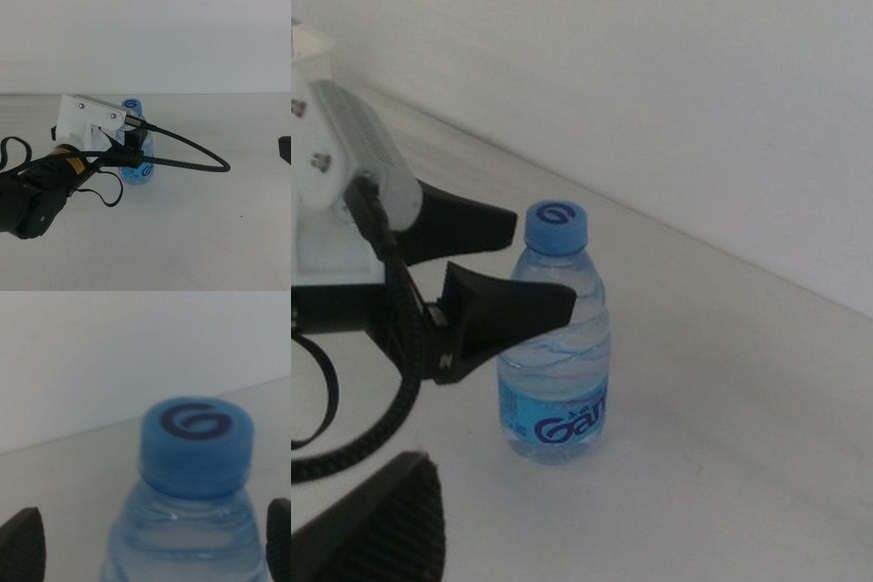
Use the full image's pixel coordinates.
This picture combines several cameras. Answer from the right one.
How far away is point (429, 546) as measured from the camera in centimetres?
11.2

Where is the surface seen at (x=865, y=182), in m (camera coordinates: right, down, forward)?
(0.206, -0.079, 0.554)

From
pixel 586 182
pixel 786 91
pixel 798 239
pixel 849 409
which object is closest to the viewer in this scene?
pixel 849 409

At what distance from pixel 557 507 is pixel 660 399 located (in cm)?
11.1

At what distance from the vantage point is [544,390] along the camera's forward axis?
43.2cm

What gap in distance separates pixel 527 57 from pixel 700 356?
32.2cm

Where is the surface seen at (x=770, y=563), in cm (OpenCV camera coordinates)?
(10.6, 15.3, 42.9)

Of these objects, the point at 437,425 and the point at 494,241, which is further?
the point at 437,425

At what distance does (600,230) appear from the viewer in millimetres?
680

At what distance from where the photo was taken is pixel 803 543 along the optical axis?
1.446 feet

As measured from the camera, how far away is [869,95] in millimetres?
522

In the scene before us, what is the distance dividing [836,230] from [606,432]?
24.3 centimetres

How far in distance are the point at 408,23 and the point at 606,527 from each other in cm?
54.7

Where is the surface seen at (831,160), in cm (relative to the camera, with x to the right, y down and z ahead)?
(18.3, -9.6, 56.3)

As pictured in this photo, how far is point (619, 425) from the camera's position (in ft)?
1.66

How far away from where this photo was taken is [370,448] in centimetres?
33.6

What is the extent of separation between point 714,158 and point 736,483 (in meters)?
0.28

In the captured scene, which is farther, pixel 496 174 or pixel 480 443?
pixel 496 174

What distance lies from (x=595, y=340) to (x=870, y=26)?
0.918 feet

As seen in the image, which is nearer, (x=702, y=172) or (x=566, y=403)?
(x=566, y=403)

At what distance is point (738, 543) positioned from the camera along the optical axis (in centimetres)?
44.0

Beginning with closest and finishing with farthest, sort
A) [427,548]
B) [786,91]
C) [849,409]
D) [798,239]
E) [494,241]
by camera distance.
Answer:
[427,548] → [494,241] → [849,409] → [786,91] → [798,239]

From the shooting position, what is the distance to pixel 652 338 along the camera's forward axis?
0.57 m
